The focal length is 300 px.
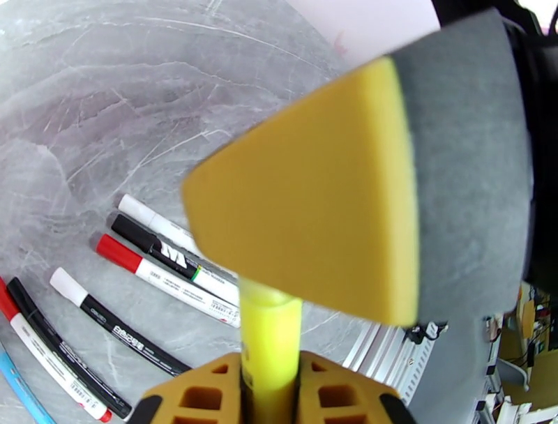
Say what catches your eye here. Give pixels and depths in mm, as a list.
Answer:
- yellow pen (270, 327): 64 mm

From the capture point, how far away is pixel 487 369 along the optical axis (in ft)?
1.779

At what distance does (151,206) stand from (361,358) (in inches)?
11.50

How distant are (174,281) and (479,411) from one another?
0.826 m

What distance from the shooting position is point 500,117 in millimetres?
27

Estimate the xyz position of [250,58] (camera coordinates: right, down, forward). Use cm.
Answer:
(-3.0, -22.6, 36.3)

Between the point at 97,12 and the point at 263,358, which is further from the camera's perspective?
the point at 97,12

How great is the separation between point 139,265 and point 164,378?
0.097 meters

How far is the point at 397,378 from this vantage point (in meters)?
0.338

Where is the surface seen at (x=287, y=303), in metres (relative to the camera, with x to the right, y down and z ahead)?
(0.003, 0.019, 0.065)

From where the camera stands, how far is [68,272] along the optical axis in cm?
18.5

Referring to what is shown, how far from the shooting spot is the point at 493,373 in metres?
0.531

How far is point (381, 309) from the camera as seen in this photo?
0.033 metres

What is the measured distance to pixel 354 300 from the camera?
0.115 feet

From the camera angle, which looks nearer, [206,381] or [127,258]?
[206,381]

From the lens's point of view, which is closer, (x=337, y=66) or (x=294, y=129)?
(x=294, y=129)

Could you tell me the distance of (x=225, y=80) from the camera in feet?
1.070

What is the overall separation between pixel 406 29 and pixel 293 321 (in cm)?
62.0
